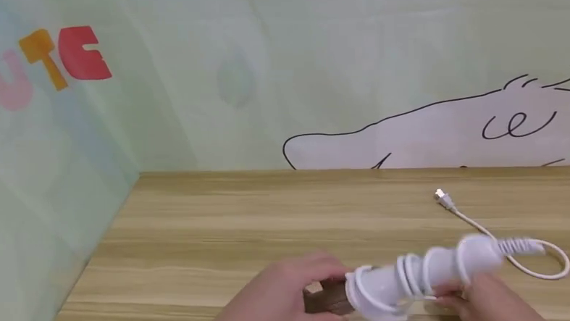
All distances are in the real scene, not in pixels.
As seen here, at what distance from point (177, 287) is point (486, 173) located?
57.9 cm

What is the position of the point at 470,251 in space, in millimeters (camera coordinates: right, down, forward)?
(136, 73, 264)

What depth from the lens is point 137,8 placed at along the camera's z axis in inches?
19.79

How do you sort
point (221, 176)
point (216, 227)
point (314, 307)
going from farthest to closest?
point (221, 176) → point (216, 227) → point (314, 307)

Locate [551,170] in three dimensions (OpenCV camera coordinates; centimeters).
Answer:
(48.5, 2.0, 65.0)

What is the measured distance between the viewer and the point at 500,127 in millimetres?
612

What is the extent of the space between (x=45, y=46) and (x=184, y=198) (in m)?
0.35

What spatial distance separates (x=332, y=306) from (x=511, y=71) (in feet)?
1.54

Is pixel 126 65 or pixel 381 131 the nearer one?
pixel 126 65

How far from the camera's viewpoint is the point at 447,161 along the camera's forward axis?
67.7 centimetres

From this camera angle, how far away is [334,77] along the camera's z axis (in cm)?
55.7

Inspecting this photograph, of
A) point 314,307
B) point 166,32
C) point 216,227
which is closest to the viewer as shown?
point 314,307

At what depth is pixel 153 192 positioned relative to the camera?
687 mm

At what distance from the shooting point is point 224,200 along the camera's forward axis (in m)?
0.66

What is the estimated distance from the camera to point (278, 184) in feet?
2.22

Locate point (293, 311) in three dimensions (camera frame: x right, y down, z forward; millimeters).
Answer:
(8, 145, 315)

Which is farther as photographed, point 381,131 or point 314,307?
point 381,131

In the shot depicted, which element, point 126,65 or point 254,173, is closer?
point 126,65

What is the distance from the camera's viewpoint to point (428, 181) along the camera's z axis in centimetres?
65.5

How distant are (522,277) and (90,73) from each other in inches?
29.42

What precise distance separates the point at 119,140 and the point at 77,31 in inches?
8.44

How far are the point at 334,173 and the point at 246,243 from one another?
22.2cm

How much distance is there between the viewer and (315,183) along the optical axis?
67.0 cm
